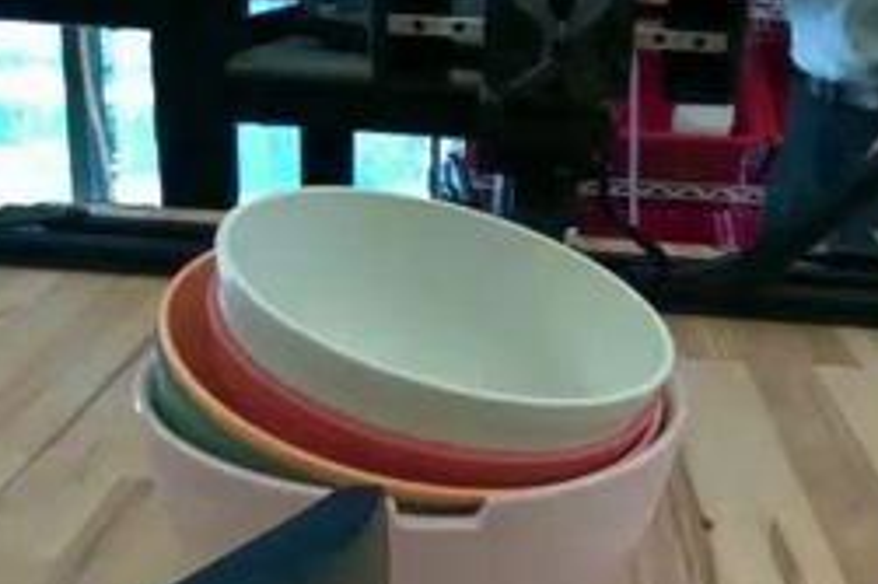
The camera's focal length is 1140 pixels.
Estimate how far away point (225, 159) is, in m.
1.106
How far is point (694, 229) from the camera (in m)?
2.224
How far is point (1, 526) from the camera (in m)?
0.455
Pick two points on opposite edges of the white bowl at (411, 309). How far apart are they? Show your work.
Physical size ≈ 14.0 cm
Edge pixels: (220, 279), (670, 368)
Size in the image = √((670 - 220)² + (368 - 279)²) = 459 px
